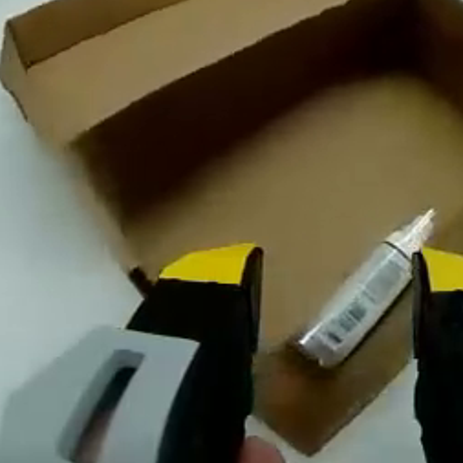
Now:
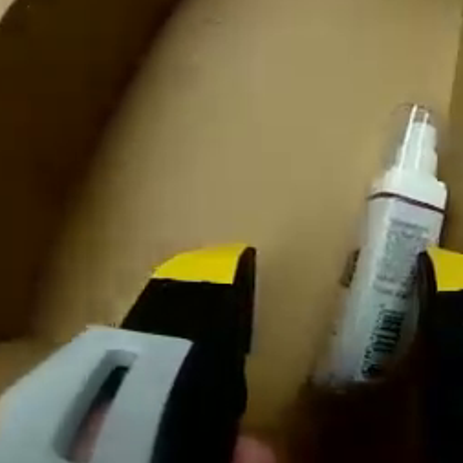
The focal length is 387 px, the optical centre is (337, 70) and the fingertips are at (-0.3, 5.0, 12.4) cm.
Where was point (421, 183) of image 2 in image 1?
[412, 247]
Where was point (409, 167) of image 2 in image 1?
[407, 235]
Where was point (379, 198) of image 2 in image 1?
[383, 245]
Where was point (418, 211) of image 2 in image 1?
[404, 260]
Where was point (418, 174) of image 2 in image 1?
[412, 242]
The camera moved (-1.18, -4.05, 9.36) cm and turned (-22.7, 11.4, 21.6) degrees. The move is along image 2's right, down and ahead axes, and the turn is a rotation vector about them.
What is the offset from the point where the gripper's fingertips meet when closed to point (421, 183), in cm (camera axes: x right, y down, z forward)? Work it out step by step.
Match in image 1: (412, 247)
Lens distortion: too large to triangulate
Depth: about 13.7 cm
Right of the camera: about 3.1 cm
Down from the camera: about 4.2 cm
From the fingertips = (right, down, depth) - fingertips = (3.1, 4.2, 13.7) - (-0.3, 5.0, 12.4) = (3.4, -0.8, 1.3) cm
Between the fingers? maybe
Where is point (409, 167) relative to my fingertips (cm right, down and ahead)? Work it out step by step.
Match in image 1: (407, 235)
Lens distortion: too large to triangulate
Depth: about 14.2 cm
Right of the camera: about 2.7 cm
Down from the camera: about 3.7 cm
From the fingertips = (right, down, depth) - fingertips = (2.7, 3.7, 14.2) - (-0.3, 5.0, 12.4) = (3.0, -1.3, 1.8) cm
Between the fingers? no
